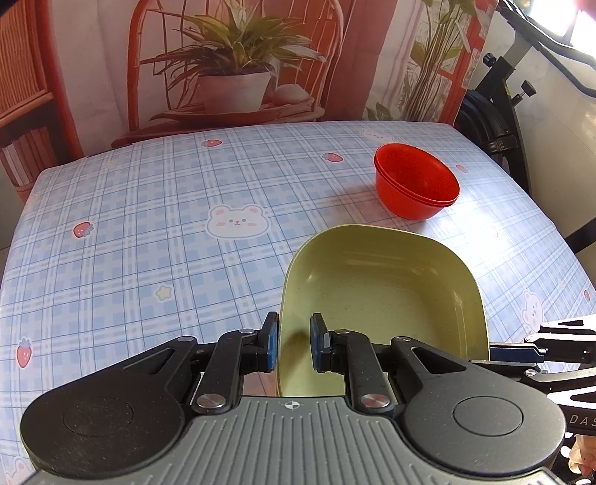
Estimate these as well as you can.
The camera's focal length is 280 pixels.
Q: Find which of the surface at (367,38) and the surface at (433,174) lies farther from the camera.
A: surface at (367,38)
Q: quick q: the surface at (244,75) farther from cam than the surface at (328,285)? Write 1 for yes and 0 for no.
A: 1
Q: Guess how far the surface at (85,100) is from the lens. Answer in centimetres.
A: 32.0
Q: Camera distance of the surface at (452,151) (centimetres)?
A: 47.1
